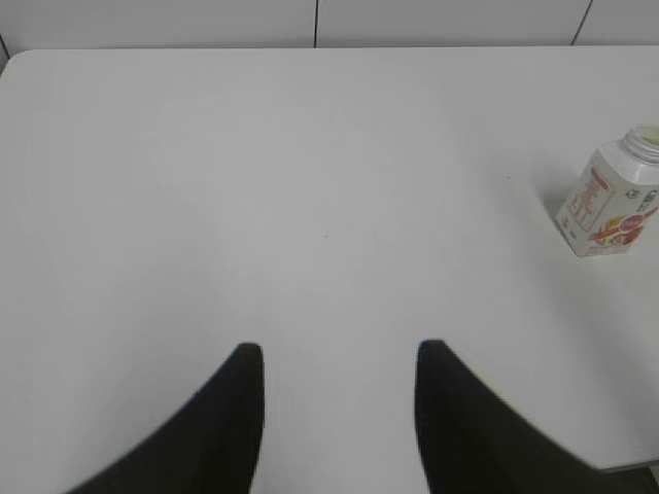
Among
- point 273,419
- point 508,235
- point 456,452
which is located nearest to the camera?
point 456,452

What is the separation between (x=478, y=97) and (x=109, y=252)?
0.435 meters

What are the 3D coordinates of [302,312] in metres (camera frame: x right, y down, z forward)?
(-0.021, 0.062, 0.380)

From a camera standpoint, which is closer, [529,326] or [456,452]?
[456,452]

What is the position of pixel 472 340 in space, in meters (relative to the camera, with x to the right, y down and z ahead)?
(0.104, 0.081, 0.372)

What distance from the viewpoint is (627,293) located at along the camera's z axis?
0.410m

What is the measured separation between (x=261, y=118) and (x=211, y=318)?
0.253 m

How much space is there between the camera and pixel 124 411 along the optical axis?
1.056ft

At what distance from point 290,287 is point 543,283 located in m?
0.204

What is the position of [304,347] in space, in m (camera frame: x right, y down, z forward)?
(-0.018, 0.083, 0.360)

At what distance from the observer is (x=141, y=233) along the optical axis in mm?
424

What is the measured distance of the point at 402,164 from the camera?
0.506m

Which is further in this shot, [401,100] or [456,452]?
[401,100]

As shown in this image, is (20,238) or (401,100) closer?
(20,238)

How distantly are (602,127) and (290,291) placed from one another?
412 millimetres

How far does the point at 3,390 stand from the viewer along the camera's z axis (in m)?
0.327

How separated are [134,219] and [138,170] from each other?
6.5cm

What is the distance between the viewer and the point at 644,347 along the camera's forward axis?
37.7 cm

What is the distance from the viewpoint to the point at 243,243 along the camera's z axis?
423mm

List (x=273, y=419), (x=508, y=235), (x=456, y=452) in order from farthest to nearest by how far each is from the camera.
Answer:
(x=508, y=235), (x=273, y=419), (x=456, y=452)

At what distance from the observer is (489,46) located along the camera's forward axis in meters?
0.693

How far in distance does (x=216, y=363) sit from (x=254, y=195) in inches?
6.69

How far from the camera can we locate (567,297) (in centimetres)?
40.4
